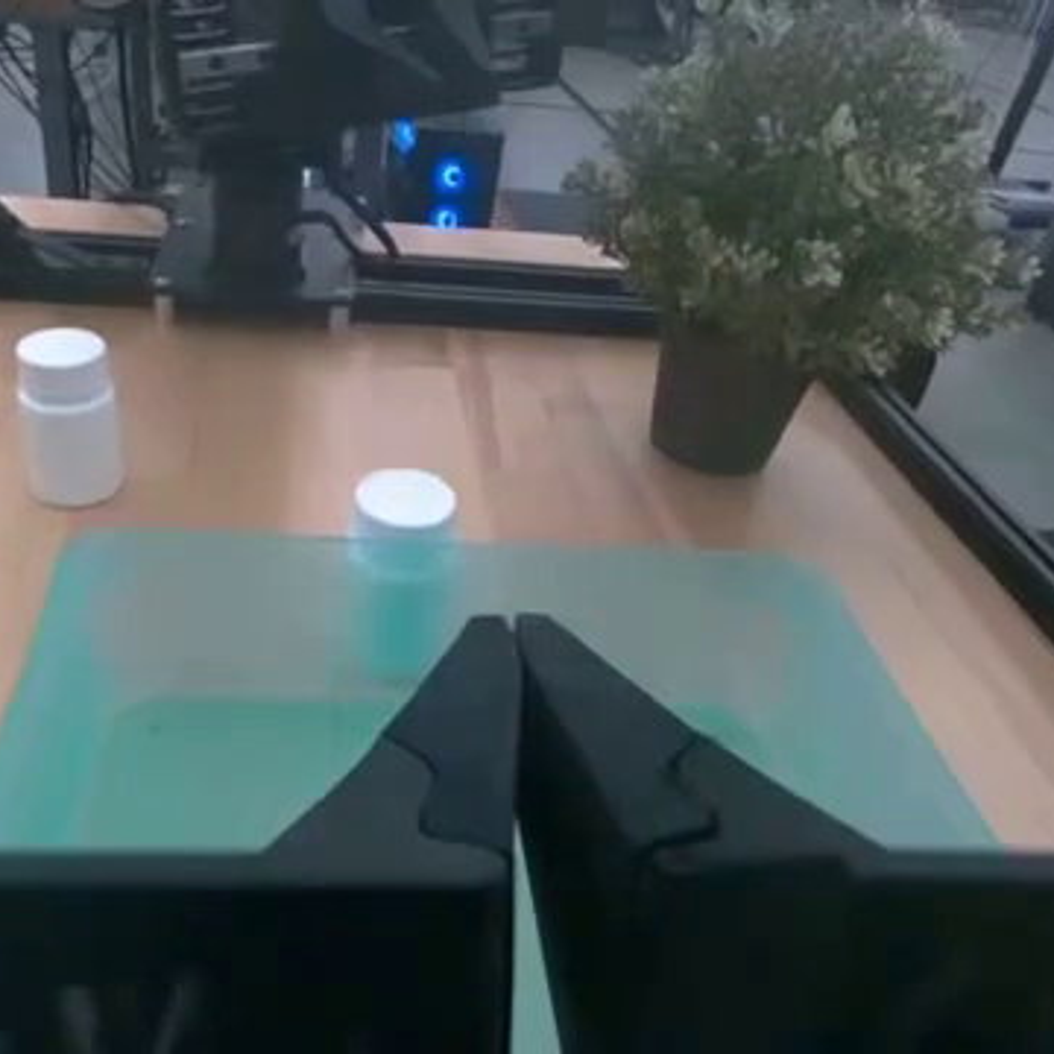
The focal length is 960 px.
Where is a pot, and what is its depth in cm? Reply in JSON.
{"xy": [727, 393], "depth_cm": 47.0}
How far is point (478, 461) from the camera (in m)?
0.493
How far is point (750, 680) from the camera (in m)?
0.350
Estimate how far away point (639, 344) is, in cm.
63.0
